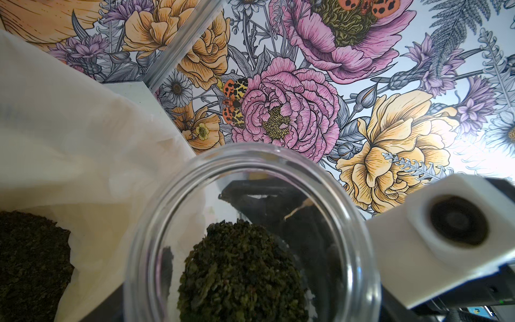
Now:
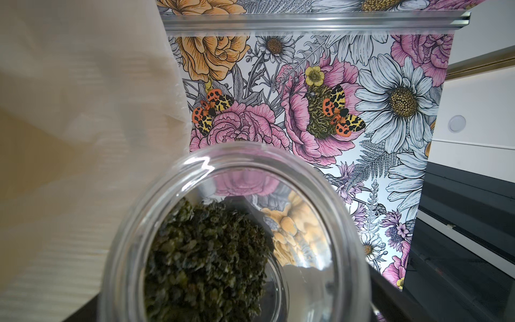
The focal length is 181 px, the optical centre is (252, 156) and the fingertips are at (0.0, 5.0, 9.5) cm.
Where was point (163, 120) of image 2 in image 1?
[159, 147]
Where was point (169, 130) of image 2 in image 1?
[168, 152]
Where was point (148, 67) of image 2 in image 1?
[116, 118]
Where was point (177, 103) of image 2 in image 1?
[158, 126]
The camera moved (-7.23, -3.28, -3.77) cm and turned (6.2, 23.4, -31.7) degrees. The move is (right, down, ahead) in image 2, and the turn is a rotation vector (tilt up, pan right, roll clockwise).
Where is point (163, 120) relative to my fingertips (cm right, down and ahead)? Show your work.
Match in image 1: (159, 147)
Lens distortion: small
With the camera's turn undone = (159, 147) rotated by (-6.2, -23.4, 31.7) degrees = (63, 77)
Parallax in x = 63 − 163 = -100 px
Pixels from centre = 63 − 252 = -189 px
Depth = (focal length × move right − pixels from centre × move ahead) ÷ parallax = (181 × (-7.23) − (-189) × (-3.77)) ÷ (-100) = (-1308.63 − 712.53) ÷ (-100) = -2021.16 ÷ (-100) = 20.2 cm
Right of the camera ≈ -9.9 cm
Down from the camera ≈ -3.7 cm
Offset = (right, down, depth) − fingertips = (-9.9, -3.7, 20.2) − (0.0, 5.0, 9.5) = (-9.9, -8.7, 10.7) cm
Is that point where the fingertips would close? no
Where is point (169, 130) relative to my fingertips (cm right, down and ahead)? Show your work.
Match in image 1: (168, 152)
Lens distortion: small
With the camera's turn undone = (168, 152) rotated by (-6.2, -23.4, 31.7) degrees = (72, 91)
Parallax in x = 72 − 169 = -97 px
Pixels from centre = 72 − 252 = -180 px
Depth = (focal length × move right − pixels from centre × move ahead) ÷ parallax = (181 × (-7.23) − (-180) × (-3.77)) ÷ (-97) = (-1308.63 − 678.6) ÷ (-97) = -1987.23 ÷ (-97) = 20.5 cm
Right of the camera ≈ -9.4 cm
Down from the camera ≈ -2.7 cm
Offset = (right, down, depth) − fingertips = (-9.4, -2.7, 20.5) − (0.0, 5.0, 9.5) = (-9.4, -7.7, 11.0) cm
Is that point where the fingertips would close? no
